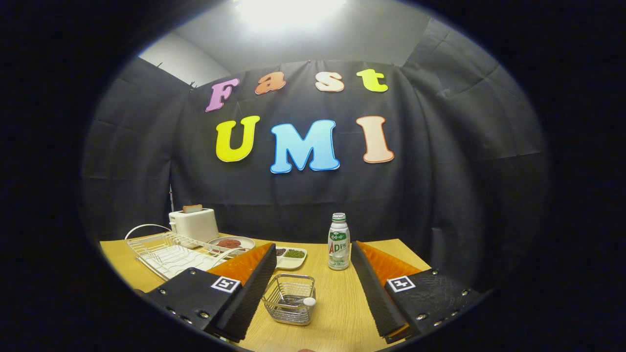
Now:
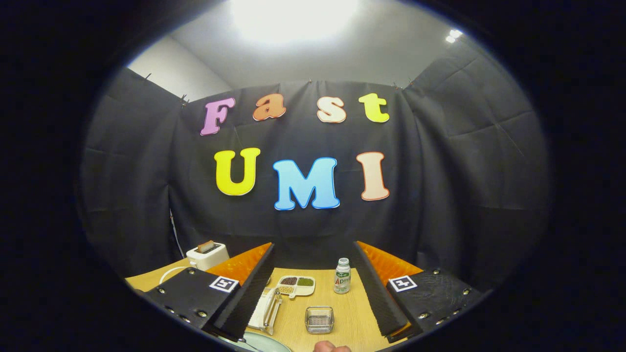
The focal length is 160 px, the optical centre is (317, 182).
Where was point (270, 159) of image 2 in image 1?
[269, 124]
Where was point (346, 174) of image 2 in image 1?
[345, 136]
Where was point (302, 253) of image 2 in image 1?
[299, 224]
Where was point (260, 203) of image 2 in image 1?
[257, 168]
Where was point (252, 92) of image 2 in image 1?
[255, 73]
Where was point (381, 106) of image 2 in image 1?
[379, 79]
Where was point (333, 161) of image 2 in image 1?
[332, 123]
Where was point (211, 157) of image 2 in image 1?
[213, 128]
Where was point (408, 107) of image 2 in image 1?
[407, 81]
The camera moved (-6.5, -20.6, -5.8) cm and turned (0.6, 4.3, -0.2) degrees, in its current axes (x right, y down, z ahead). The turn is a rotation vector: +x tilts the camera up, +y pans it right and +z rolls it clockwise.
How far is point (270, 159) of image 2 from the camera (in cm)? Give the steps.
Same point in image 1: (269, 124)
Lens distortion: too large to triangulate
Depth: about 83.6 cm
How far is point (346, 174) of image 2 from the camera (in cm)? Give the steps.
Same point in image 1: (345, 136)
Lens distortion: too large to triangulate
Depth: about 83.6 cm
